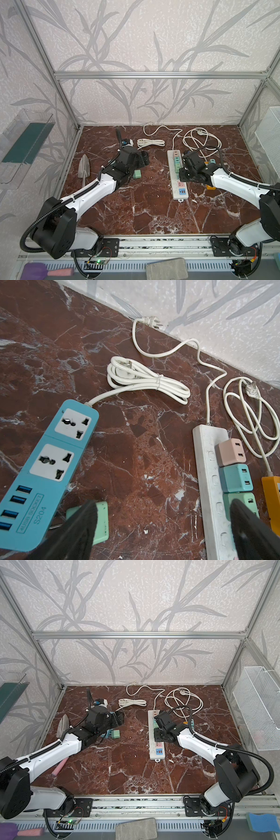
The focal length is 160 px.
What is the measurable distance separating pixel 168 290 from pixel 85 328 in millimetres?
212

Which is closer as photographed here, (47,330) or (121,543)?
(121,543)

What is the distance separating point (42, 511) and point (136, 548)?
13.0 centimetres

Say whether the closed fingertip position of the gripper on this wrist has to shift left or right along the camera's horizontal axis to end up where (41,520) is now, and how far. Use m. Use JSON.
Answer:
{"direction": "left", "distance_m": 0.114}

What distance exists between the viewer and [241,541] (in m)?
0.075

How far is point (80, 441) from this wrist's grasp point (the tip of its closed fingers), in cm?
15.9

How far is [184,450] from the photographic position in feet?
1.005

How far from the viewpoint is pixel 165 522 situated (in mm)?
248

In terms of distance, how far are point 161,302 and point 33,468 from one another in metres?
0.417

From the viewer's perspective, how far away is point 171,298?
14.93 inches

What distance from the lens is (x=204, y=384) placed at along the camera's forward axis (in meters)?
0.402

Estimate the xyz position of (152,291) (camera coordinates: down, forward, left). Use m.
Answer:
(-0.286, 0.374, -0.032)

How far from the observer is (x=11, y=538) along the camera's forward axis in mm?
171

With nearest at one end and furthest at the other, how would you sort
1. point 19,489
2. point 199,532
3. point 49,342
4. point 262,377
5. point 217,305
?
1. point 19,489
2. point 199,532
3. point 49,342
4. point 217,305
5. point 262,377

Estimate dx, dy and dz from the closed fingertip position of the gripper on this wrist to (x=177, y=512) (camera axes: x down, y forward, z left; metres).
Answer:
(0.096, 0.166, -0.051)

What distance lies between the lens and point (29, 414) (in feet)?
0.802

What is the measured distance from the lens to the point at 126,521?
0.232 meters

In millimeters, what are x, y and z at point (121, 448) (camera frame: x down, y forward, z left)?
(45, 268, 28)

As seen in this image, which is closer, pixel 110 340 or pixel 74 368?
pixel 74 368

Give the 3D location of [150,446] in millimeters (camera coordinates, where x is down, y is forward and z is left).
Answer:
(45, 286, -22)

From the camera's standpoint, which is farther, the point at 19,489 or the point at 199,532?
the point at 199,532

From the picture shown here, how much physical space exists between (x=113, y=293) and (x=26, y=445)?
14.19 inches

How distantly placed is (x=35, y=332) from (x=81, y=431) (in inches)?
7.50

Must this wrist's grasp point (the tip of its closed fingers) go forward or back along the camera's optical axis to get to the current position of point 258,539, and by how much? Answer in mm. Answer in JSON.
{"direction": "back", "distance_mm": 33}

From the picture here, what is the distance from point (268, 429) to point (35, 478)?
57.2 cm

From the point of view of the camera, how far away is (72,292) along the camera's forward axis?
1.160 feet

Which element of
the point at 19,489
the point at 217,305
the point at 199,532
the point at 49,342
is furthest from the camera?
the point at 217,305
